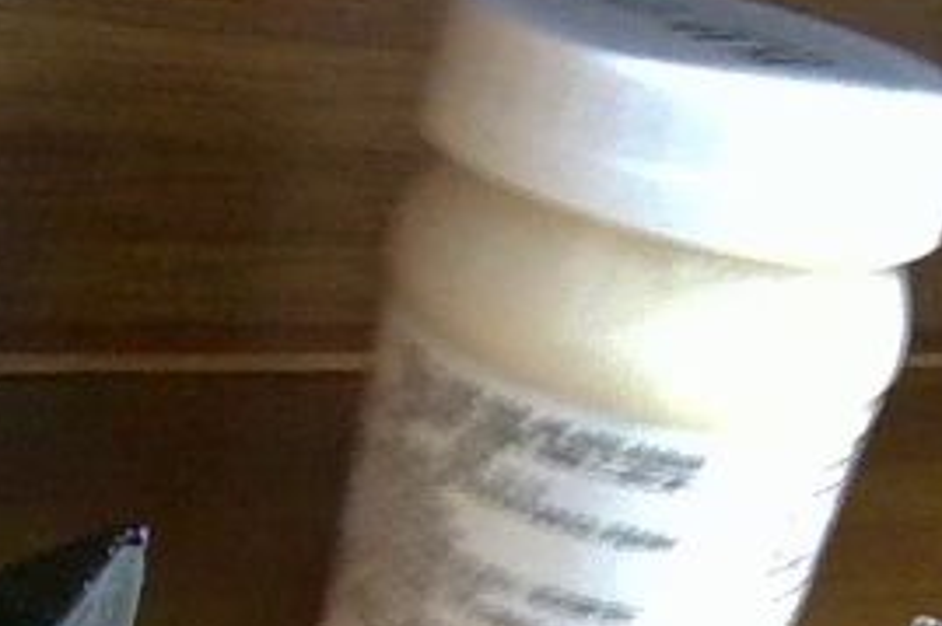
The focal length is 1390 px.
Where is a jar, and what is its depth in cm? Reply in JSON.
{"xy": [684, 190], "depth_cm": 12.4}
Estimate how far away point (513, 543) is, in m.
0.139
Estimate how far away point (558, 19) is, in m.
0.134
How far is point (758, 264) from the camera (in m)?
0.129
